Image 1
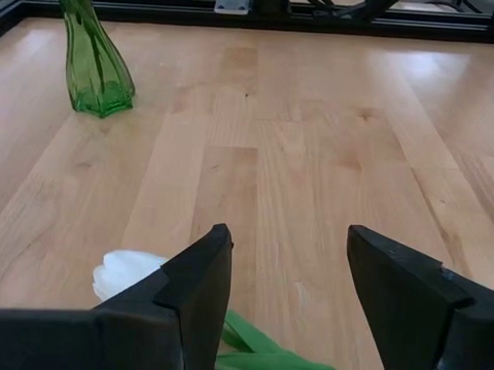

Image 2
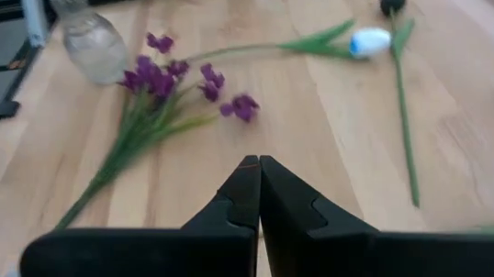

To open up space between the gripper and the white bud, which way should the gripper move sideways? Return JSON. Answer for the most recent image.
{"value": "left"}
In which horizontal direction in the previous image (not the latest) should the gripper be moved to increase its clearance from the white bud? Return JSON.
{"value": "right"}
